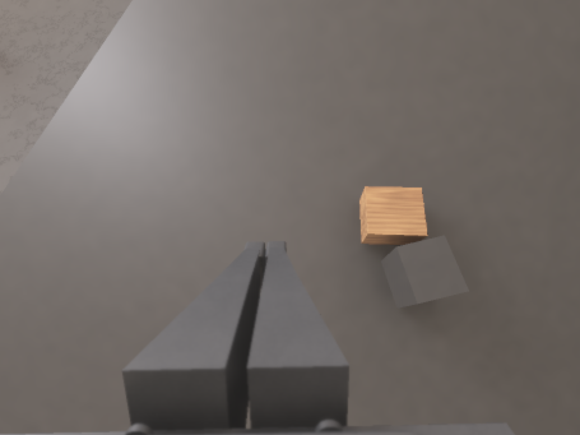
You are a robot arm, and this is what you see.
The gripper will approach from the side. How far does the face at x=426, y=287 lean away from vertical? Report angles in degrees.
around 90 deg
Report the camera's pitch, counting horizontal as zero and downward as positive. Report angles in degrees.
around 71 deg
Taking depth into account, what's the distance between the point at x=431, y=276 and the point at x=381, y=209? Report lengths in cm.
around 8 cm
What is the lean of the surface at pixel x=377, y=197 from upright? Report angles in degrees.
around 90 deg
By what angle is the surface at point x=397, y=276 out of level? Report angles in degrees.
around 90 deg
